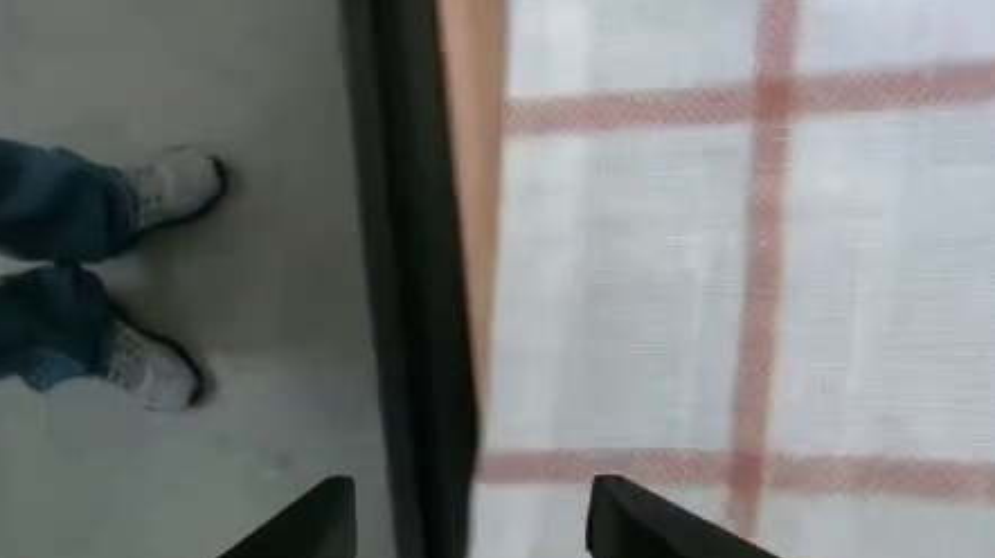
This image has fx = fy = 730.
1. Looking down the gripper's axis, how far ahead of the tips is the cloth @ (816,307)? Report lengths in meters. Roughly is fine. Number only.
0.03
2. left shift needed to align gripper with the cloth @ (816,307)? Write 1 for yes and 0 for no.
0
